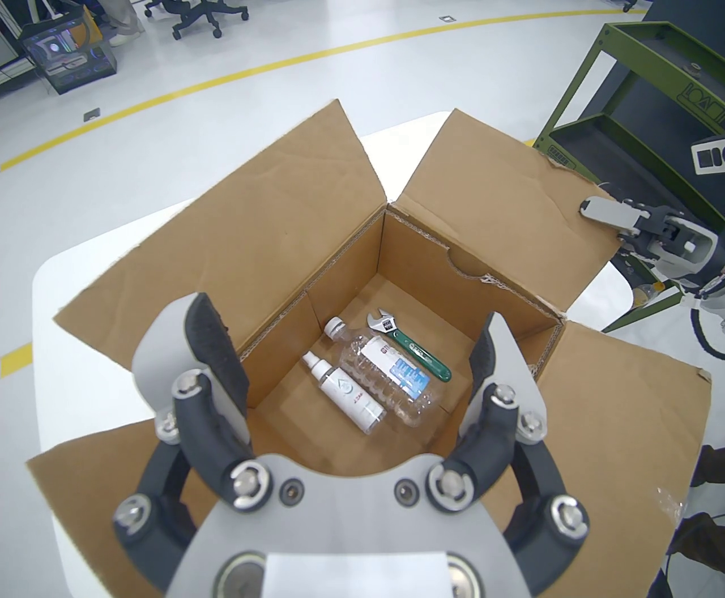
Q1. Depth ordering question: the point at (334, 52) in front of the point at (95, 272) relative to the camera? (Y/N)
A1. N

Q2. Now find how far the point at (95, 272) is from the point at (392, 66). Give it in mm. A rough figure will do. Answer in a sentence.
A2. The real-world distance between the point at (392, 66) and the point at (95, 272) is approximately 2274 mm.

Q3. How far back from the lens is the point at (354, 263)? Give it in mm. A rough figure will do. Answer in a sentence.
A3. From the viewpoint of this photo, the point at (354, 263) is 325 mm away.

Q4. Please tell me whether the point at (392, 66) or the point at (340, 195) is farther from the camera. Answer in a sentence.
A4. Of the two, the point at (392, 66) and the point at (340, 195), the farther is the point at (392, 66).

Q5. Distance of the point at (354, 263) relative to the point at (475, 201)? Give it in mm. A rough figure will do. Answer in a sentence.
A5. The vector from the point at (475, 201) to the point at (354, 263) has a length of 149 mm.

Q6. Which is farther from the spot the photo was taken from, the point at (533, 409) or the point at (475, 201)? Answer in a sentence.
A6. Out of the point at (533, 409) and the point at (475, 201), the one further from the camera is the point at (475, 201).

